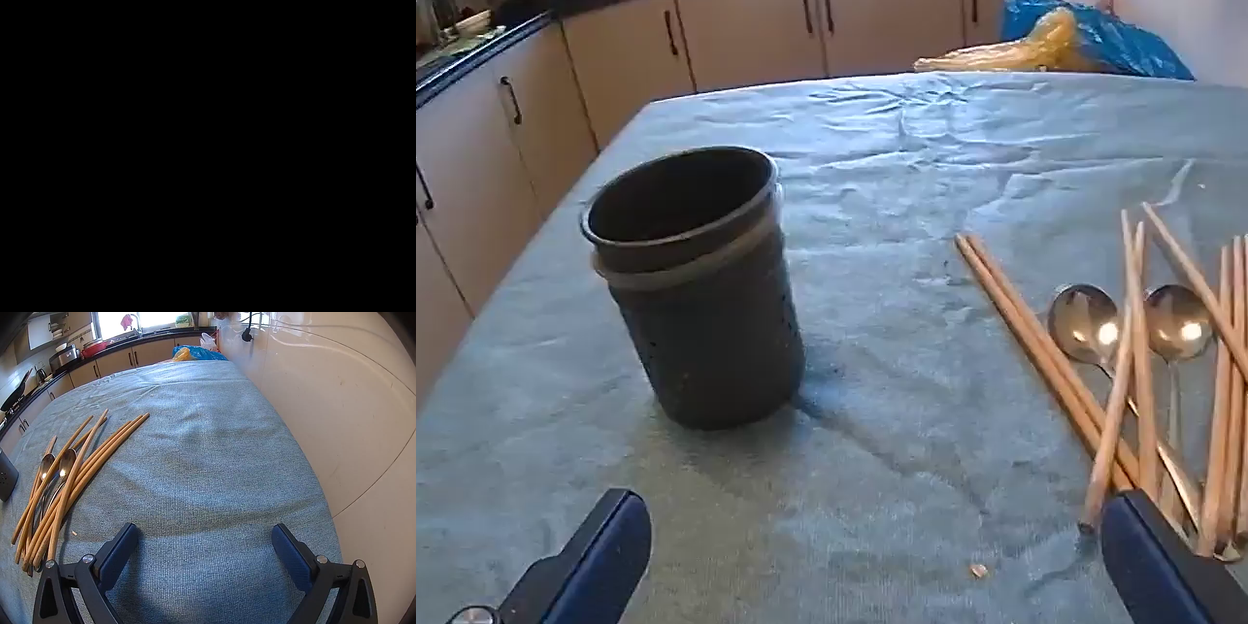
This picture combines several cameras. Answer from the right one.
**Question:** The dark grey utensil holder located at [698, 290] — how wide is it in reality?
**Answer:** 7.0 cm

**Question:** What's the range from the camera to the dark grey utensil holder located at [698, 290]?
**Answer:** 20.8 cm

